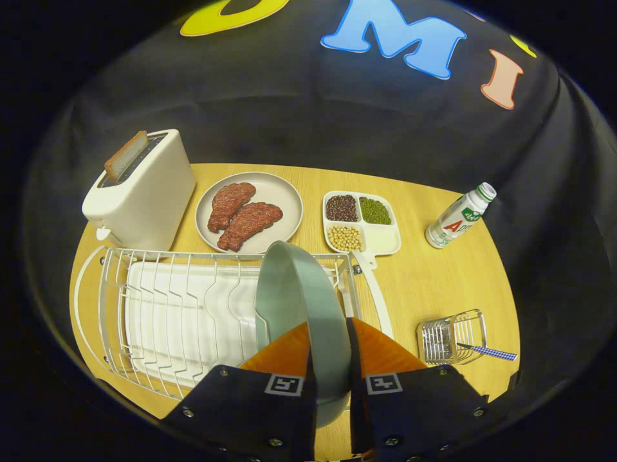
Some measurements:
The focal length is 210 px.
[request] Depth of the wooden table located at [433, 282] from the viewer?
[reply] 35.8 cm
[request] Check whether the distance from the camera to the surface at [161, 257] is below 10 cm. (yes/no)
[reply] No
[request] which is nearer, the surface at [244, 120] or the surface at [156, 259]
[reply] The surface at [156, 259]
